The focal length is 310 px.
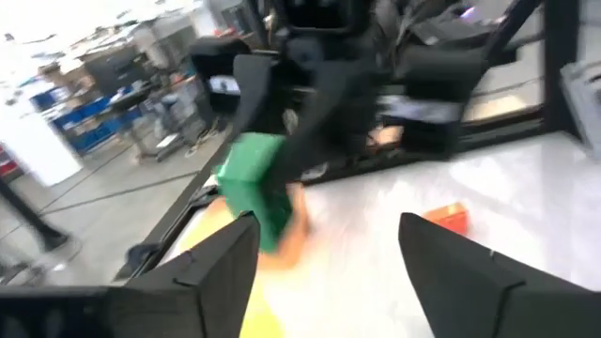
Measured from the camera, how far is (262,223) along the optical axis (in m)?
0.144

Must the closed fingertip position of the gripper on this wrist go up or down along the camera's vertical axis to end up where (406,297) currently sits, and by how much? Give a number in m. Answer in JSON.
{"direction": "down", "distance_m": 0.119}

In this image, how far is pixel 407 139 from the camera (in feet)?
0.577

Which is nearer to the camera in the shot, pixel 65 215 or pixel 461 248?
pixel 461 248

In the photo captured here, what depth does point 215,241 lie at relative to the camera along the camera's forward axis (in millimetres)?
79

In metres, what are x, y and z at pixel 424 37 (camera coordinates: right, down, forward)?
(0.356, -0.394, 0.883)

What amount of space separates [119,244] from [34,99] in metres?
3.564

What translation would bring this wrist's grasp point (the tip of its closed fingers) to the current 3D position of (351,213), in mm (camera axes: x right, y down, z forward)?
(68, 48, 381)

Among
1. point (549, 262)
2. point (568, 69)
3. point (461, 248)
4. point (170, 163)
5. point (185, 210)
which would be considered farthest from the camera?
point (170, 163)

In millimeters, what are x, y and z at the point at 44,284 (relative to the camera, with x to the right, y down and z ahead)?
(-2110, 915, 2455)

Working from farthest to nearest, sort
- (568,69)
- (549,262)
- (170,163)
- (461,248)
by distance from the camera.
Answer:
(170,163)
(568,69)
(549,262)
(461,248)

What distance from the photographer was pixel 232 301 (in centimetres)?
7.7

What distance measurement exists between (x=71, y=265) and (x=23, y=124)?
3.220 metres

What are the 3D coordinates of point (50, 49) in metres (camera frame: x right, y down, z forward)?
(-3.743, -1.813, 4.451)

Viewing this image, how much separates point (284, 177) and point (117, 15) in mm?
5957

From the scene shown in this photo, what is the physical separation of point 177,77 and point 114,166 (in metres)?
1.718

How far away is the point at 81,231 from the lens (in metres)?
3.073

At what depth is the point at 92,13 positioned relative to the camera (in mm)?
4601

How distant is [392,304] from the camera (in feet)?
1.092

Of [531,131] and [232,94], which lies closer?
[232,94]

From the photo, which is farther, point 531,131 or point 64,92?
point 64,92

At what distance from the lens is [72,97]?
4727 millimetres

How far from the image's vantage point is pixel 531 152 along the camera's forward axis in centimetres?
45.4

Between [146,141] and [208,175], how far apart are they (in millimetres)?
1941

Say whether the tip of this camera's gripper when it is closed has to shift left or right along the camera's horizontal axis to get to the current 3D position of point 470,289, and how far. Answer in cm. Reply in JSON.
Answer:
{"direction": "right", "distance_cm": 2.8}

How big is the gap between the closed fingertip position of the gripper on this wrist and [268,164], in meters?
0.050

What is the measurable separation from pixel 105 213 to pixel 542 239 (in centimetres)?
379.5
